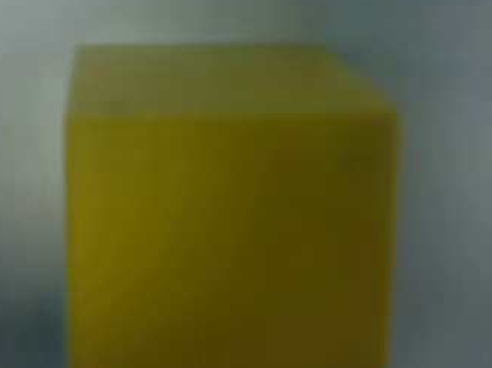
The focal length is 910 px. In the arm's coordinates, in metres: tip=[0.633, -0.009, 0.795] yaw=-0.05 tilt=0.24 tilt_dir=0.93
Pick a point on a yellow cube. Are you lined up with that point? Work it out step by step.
Yellow cube: pixel (233, 169)
Where the gripper would land: (203, 280)
Error right in the picture ≈ 0.003 m
Error up in the picture ≈ 0.017 m
Picture right, in the arm's axes = (cos(yaw), sin(yaw)) = (cos(-0.05), sin(-0.05)) = (0.999, -0.050)
Picture up, in the arm's axes = (-sin(yaw), cos(yaw)) = (0.050, 0.999)
Move = error right × picture right + error up × picture up = 0.003 × (0.999, -0.050) + 0.017 × (0.050, 0.999) = (0.004, 0.017) m
Target = tip + move = (0.633, -0.009) + (0.004, 0.017) = (0.637, 0.008) m
Distance to move = √(0.004² + 0.017²) = 0.017 m
Lined up (within 0.02 m)? 0.017 < 0.02, so yes
